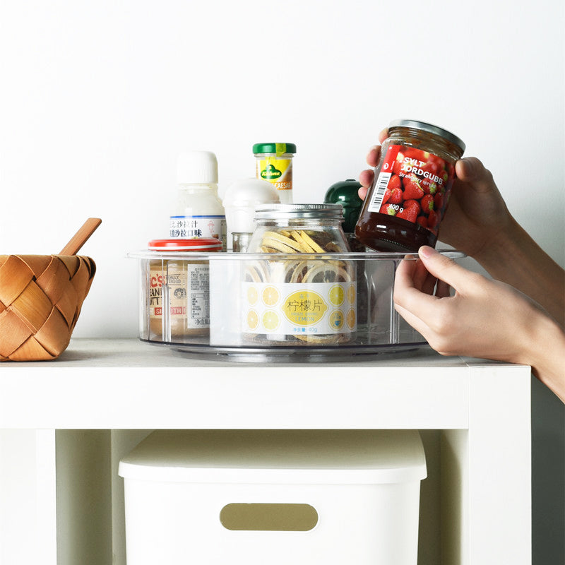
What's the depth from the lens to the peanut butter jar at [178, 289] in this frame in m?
0.975 m.
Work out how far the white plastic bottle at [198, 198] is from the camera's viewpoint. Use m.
1.033 m.
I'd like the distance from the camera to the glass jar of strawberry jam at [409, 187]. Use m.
0.905 m.
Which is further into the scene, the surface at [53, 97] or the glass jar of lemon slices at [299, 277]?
The surface at [53, 97].
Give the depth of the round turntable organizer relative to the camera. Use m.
0.926 m.
